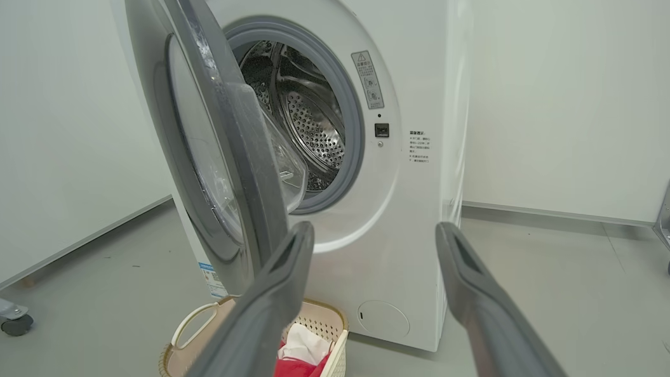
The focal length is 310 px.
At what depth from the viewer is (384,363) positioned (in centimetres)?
60.6

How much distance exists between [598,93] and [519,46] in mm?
245

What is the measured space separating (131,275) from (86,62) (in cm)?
74.8

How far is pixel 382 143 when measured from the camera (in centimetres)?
49.9

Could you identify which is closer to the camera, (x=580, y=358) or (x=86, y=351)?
(x=580, y=358)

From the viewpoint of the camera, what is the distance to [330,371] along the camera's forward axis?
18.17 inches

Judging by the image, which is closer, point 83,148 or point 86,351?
point 86,351

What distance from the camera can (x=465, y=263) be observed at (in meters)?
0.095

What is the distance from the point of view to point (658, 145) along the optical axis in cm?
74.9

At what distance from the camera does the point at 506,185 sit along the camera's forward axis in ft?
3.239

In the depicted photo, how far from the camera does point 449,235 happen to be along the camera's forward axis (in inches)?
4.24

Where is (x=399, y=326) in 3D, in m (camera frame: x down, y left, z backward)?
(0.282, -0.131, -0.600)

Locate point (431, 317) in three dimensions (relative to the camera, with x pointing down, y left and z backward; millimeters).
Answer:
(248, -185, -560)

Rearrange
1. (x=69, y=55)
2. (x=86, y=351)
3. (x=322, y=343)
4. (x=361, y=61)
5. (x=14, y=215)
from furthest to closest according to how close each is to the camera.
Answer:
1. (x=69, y=55)
2. (x=14, y=215)
3. (x=86, y=351)
4. (x=322, y=343)
5. (x=361, y=61)

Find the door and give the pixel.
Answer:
(210, 134)

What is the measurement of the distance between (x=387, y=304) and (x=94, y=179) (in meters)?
1.127

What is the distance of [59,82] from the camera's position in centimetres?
109.4

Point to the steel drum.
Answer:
(312, 134)

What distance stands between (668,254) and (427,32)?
99.0cm
